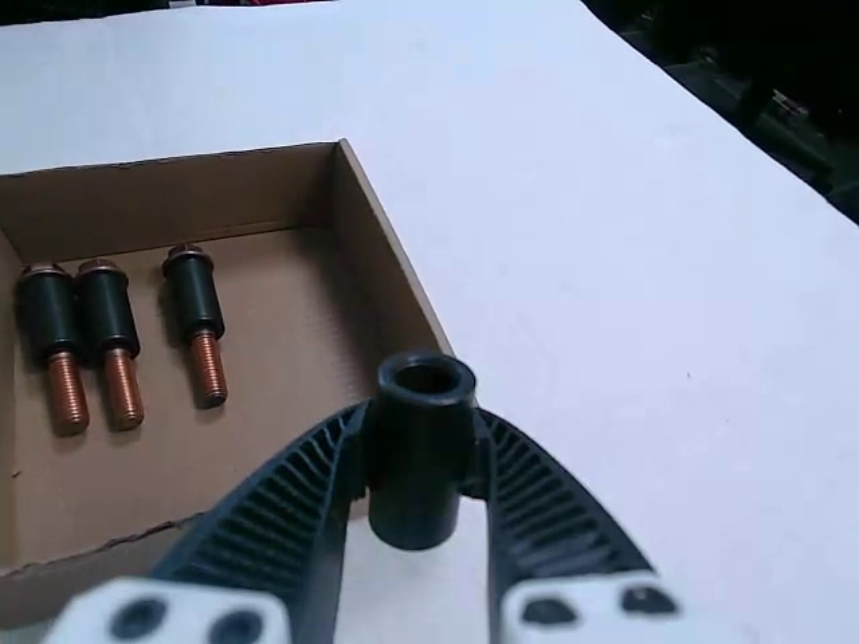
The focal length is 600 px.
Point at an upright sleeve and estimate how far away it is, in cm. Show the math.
Position in the image: (423, 463)
Edges: (421, 353), (421, 549)
Size in the image = 549 − 353 = 196 px
Physical size ≈ 4.1 cm
Depth = focal length × physical size / size in the image = 600 × 4.1 / 196 = 12.6 cm
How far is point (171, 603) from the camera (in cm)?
7.4
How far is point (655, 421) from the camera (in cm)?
26.1
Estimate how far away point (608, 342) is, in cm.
28.6
